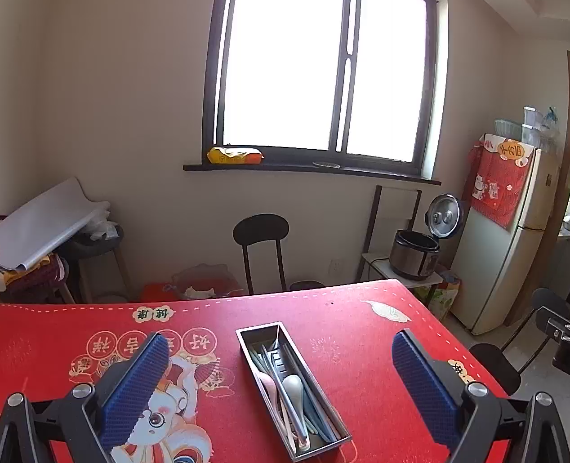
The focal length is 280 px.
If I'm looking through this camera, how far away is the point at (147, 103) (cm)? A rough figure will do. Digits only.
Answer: 102
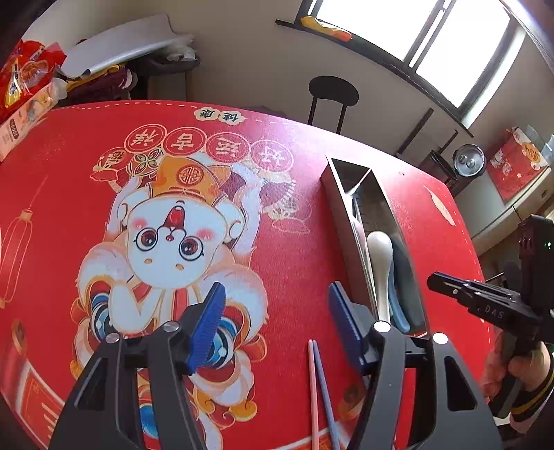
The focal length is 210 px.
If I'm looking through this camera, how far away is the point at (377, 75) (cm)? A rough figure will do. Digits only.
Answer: 82
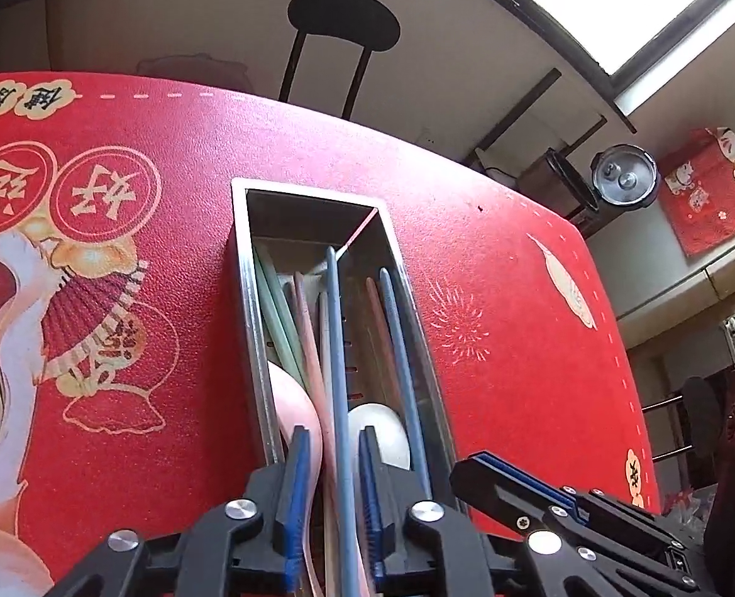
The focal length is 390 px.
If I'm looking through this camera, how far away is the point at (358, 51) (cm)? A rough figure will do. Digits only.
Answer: 91
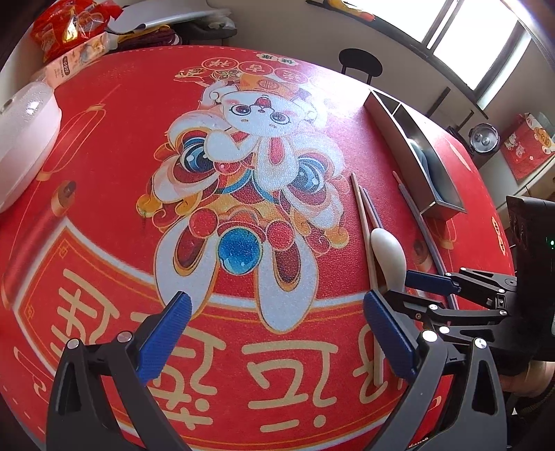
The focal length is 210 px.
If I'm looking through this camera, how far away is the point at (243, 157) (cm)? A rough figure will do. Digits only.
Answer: 21
